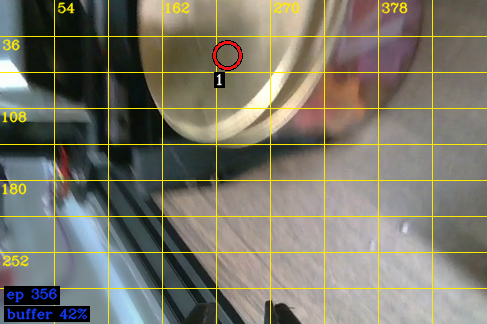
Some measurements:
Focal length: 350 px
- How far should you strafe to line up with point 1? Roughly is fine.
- left: 4 mm
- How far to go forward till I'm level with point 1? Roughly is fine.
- about 46 mm
